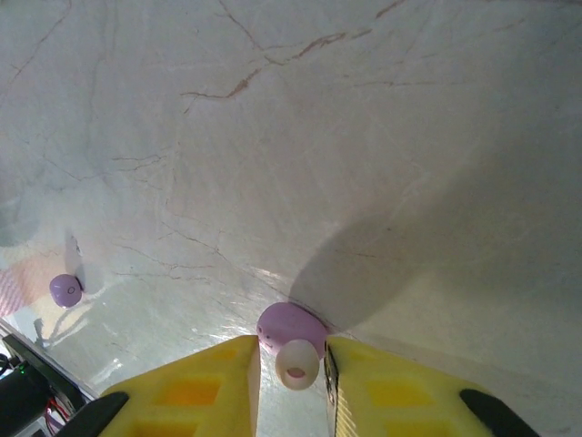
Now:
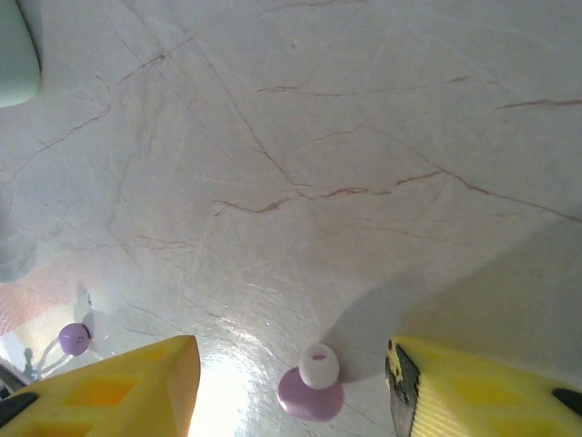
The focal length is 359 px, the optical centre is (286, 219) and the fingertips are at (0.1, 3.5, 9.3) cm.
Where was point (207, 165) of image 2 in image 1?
[173, 49]
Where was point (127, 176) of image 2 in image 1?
[96, 86]
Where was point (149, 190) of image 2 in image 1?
[119, 98]
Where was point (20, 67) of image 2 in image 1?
out of view
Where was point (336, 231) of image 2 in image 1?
[311, 101]
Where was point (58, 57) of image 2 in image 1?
out of view
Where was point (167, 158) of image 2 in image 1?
[133, 53]
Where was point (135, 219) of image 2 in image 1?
[109, 139]
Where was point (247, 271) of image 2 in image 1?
[221, 176]
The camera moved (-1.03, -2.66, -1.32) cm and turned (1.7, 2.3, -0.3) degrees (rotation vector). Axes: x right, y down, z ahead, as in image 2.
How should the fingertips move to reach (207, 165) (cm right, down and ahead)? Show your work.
Same point in image 1: (173, 49)
Lens distortion: small
Without the rotation = (173, 49) rotated by (-1.7, -2.3, 0.3) degrees = (159, 59)
Shift in y = 59 - 165 = -106 px
Pixels from centre = 59 - 219 = -160 px
Depth = (focal length * move down - pixels from centre * move ahead) / shift = (359 * (-2.66) - (-160) * (-1.32)) / (-106) = (-954.94 - 211.2) / (-106) = -1166.14 / (-106) = 11.0 cm
Right of the camera = (x - centre x) * depth / focal length = (207 - 286) * 11.0 / 359 = -2.4 cm
Down from the camera = (y - centre y) * depth / focal length = (165 - 219) * 11.0 / 359 = -1.7 cm
Offset = (right, down, depth) - fingertips = (-2.4, -1.7, 11.0) - (0.1, 3.5, 9.3) = (-2.5, -5.2, 1.7) cm
Would closing now pinch that exact spot? no
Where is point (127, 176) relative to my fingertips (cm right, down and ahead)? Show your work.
Same point in image 1: (96, 86)
Lens distortion: small
Without the rotation = (96, 86) rotated by (-1.7, -2.3, 0.3) degrees = (80, 94)
Shift in y = 94 - 176 = -82 px
Pixels from centre = 94 - 219 = -125 px
Depth = (focal length * move down - pixels from centre * move ahead) / shift = (359 * (-2.66) - (-125) * (-1.32)) / (-82) = (-954.94 - 165) / (-82) = -1119.94 / (-82) = 13.7 cm
Right of the camera = (x - centre x) * depth / focal length = (127 - 286) * 13.7 / 359 = -6.1 cm
Down from the camera = (y - centre y) * depth / focal length = (176 - 219) * 13.7 / 359 = -1.6 cm
Offset = (right, down, depth) - fingertips = (-6.1, -1.6, 13.7) - (0.1, 3.5, 9.3) = (-6.2, -5.1, 4.4) cm
Would closing now pinch that exact spot? no
